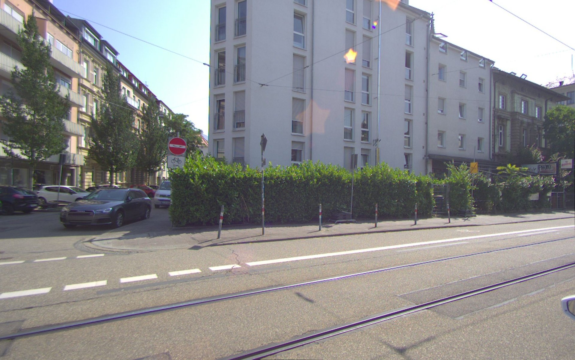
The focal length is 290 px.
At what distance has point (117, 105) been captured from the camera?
92.0 feet

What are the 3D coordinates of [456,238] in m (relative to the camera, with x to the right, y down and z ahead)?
(4.96, 1.61, 8.77)

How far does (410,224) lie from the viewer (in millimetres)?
12183

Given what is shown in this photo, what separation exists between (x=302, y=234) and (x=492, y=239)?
550 cm

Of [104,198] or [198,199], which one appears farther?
[104,198]

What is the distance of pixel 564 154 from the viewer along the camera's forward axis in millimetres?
29046

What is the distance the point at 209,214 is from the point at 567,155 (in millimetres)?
35658

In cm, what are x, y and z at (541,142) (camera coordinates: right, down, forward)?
(3170, -473, 3704)

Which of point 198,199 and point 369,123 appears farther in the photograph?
point 369,123

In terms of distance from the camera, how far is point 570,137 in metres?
29.5

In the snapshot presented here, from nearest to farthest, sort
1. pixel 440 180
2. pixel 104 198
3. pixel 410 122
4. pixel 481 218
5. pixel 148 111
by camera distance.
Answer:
pixel 104 198 < pixel 481 218 < pixel 440 180 < pixel 410 122 < pixel 148 111

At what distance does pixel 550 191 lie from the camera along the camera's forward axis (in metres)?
26.3

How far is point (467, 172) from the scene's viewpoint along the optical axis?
17905mm

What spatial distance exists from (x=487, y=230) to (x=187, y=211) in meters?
10.4

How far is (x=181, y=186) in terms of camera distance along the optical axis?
9982mm

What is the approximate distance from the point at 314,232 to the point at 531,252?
5.51 m

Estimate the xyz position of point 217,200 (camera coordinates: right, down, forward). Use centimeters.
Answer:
(-252, 62, 1034)

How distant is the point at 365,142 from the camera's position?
21.9 m

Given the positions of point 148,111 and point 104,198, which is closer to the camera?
point 104,198

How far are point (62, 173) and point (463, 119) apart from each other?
128 ft

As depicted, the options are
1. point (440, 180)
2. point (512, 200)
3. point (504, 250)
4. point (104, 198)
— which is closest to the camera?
point (504, 250)

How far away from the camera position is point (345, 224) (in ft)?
38.1

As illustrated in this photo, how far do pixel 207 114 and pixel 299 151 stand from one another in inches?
246
